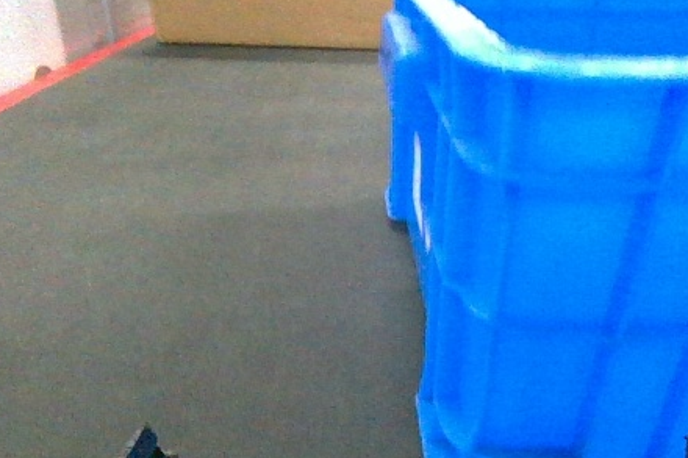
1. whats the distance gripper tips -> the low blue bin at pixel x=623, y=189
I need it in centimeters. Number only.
10.4
